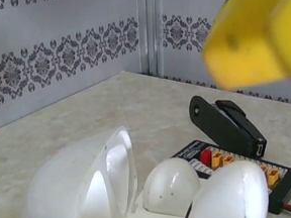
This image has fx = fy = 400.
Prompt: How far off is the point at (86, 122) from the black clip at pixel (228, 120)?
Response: About 22.5 centimeters.

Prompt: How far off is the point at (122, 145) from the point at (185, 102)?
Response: About 59.0 centimeters.

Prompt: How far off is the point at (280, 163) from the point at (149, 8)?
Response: About 48.2 centimeters.

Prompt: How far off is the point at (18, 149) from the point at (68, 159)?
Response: About 49.8 centimeters.

